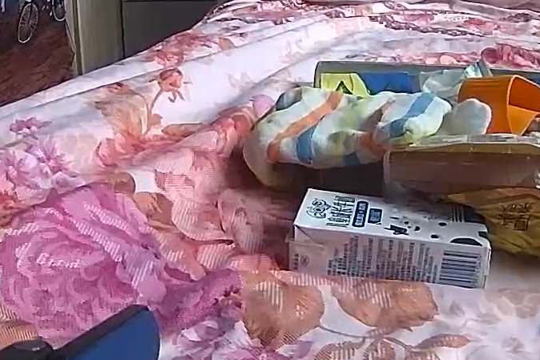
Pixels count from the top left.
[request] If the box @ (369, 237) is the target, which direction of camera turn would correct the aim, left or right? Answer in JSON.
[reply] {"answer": "right"}
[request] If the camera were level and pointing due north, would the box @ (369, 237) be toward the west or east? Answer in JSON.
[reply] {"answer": "east"}
